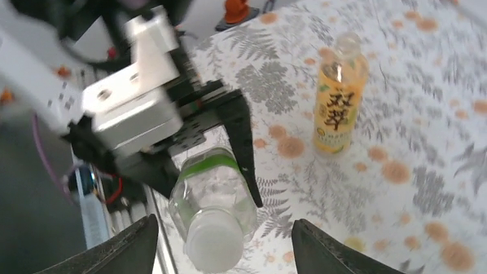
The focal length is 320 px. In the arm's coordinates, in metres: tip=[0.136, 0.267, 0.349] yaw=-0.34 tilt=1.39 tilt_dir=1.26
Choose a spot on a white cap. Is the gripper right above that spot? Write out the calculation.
White cap: pixel (214, 245)
Going straight down, the gripper lands at: (235, 248)
Offset right in the picture ≈ -0.012 m
Offset up in the picture ≈ 0.001 m
Picture right, in the arm's axes = (cos(yaw), sin(yaw)) = (cos(-0.34), sin(-0.34)) = (0.943, -0.333)
Picture up, in the arm's axes = (-sin(yaw), cos(yaw)) = (0.333, 0.943)
Move = offset right * picture right + offset up * picture up = -0.012 * (0.943, -0.333) + 0.001 * (0.333, 0.943) = (-0.011, 0.005) m
Target = tip + move = (0.136, 0.267) + (-0.011, 0.005) = (0.125, 0.272) m
Length of the move = sqrt((-0.011)^2 + 0.005^2) = 0.012 m
Lined up (within 0.02 m)? 0.012 < 0.02, so yes
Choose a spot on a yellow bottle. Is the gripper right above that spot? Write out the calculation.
Yellow bottle: pixel (344, 69)
Going straight down, the gripper lands at: (235, 248)
Offset right in the picture ≈ 0.120 m
Offset up in the picture ≈ 0.259 m
Picture right, in the arm's axes = (cos(yaw), sin(yaw)) = (cos(-0.34), sin(-0.34)) = (0.943, -0.333)
Picture up, in the arm's axes = (-sin(yaw), cos(yaw)) = (0.333, 0.943)
Move = offset right * picture right + offset up * picture up = 0.120 * (0.943, -0.333) + 0.259 * (0.333, 0.943) = (0.199, 0.204) m
Target = tip + move = (0.136, 0.267) + (0.199, 0.204) = (0.335, 0.471) m
Length of the move = sqrt(0.199^2 + 0.204^2) = 0.285 m
Lined up (within 0.02 m)? 0.285 >= 0.02, so no
